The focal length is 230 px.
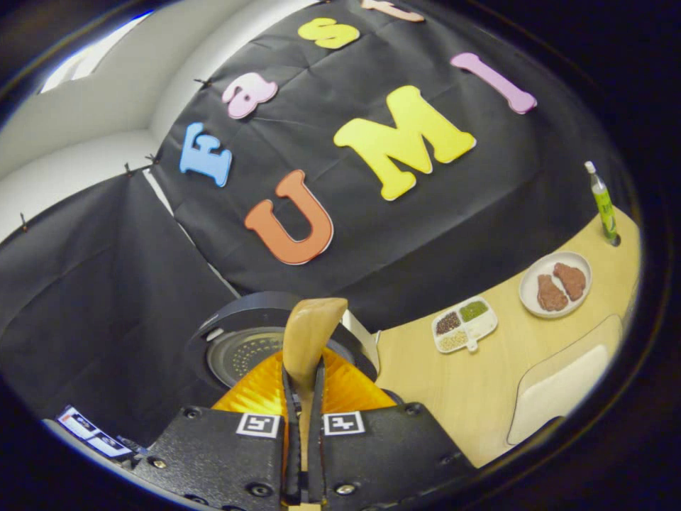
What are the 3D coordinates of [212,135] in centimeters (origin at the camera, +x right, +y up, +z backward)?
(-47.9, 55.4, -67.3)

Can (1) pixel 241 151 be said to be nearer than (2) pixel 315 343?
No

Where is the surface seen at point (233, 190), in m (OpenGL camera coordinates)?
(-0.383, 0.277, -0.732)

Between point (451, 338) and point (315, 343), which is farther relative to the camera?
point (451, 338)

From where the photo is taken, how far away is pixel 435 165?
57.9 cm

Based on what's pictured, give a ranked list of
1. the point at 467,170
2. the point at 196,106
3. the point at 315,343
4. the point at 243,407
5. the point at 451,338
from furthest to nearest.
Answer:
the point at 196,106 > the point at 467,170 > the point at 451,338 > the point at 315,343 > the point at 243,407

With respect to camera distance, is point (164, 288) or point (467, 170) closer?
point (467, 170)

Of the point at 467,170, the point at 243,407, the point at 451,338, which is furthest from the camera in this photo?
the point at 467,170

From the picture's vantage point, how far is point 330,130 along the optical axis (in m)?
0.630

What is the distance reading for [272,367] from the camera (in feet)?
0.353

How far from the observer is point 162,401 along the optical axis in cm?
56.3

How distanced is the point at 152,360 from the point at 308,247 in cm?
93.0

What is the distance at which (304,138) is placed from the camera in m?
0.652

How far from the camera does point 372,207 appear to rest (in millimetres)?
681

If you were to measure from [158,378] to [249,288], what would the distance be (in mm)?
689

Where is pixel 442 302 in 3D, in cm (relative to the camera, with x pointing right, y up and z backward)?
(35.4, -17.6, -70.3)

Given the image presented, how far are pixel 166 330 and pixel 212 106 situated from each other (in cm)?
118.1

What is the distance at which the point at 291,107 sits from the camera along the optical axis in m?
0.618

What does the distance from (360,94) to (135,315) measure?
4.482ft

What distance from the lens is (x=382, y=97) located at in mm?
541

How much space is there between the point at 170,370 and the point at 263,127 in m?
1.236

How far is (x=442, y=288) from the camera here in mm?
689

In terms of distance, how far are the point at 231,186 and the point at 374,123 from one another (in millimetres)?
559
